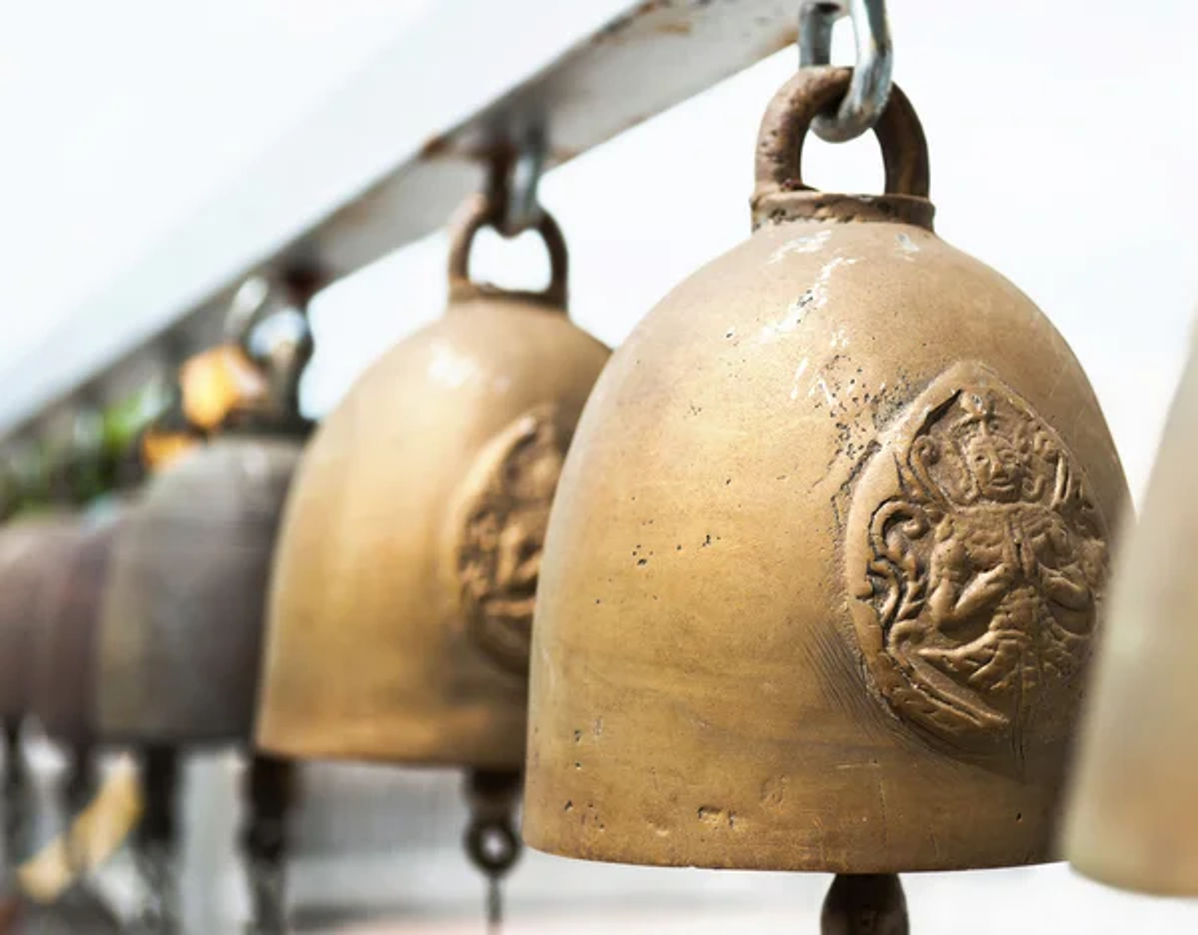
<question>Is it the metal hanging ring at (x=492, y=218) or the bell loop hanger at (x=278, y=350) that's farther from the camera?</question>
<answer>the bell loop hanger</answer>
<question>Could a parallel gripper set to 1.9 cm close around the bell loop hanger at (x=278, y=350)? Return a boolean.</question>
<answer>false</answer>
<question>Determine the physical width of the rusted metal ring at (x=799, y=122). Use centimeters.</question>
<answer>about 5.4 cm</answer>
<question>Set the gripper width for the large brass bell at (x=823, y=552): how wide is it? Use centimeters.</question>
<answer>about 16.3 cm</answer>
